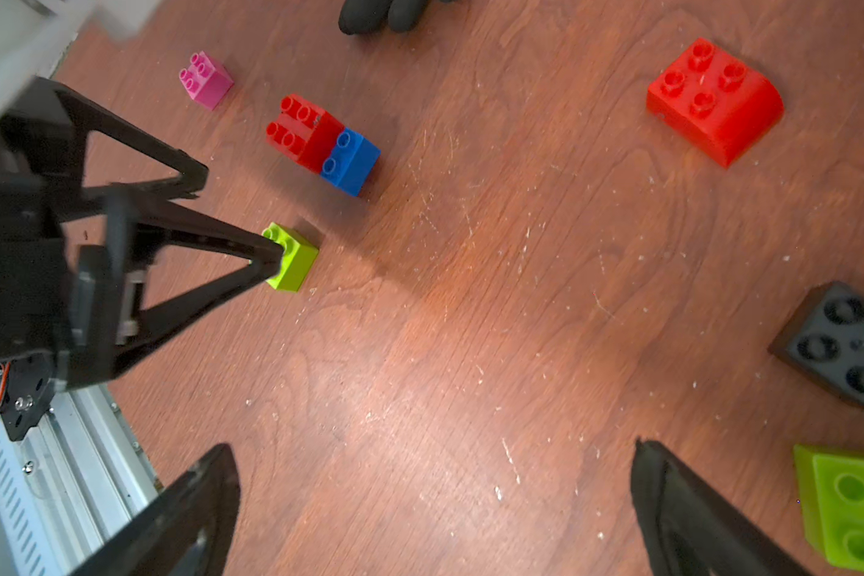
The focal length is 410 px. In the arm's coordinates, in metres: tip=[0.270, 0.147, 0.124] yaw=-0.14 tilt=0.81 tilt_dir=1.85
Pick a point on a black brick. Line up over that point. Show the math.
Black brick: at (854, 347)
Where the gripper would land: (535, 406)
Gap right in the picture ~ 0.118 m
Gap up in the picture ~ 0.027 m
Picture right, in the arm's axes = (cos(yaw), sin(yaw)) = (cos(-0.14), sin(-0.14)) = (0.990, -0.140)
Picture up, in the arm's axes = (-sin(yaw), cos(yaw)) = (0.140, 0.990)
Move = gap right * picture right + gap up * picture up = 0.118 * (0.990, -0.140) + 0.027 * (0.140, 0.990) = (0.121, 0.010) m
New position = tip + move = (0.270, 0.147) + (0.121, 0.010) = (0.391, 0.157) m
Distance to move = sqrt(0.121**2 + 0.010**2) = 0.121 m
Lined up already (within 0.02 m)? 0.121 >= 0.02, so no
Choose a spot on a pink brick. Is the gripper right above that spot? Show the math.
Pink brick: at (206, 80)
Where the gripper would land: (535, 406)
Gap right in the picture ~ -0.251 m
Gap up in the picture ~ 0.223 m
Picture right, in the arm's axes = (cos(yaw), sin(yaw)) = (cos(-0.14), sin(-0.14)) = (0.990, -0.140)
Picture up, in the arm's axes = (-sin(yaw), cos(yaw)) = (0.140, 0.990)
Move = gap right * picture right + gap up * picture up = -0.251 * (0.990, -0.140) + 0.223 * (0.140, 0.990) = (-0.217, 0.256) m
New position = tip + move = (0.270, 0.147) + (-0.217, 0.256) = (0.053, 0.403) m
Distance to move = sqrt((-0.217)**2 + 0.256**2) = 0.336 m
Lined up (within 0.02 m)? 0.336 >= 0.02, so no
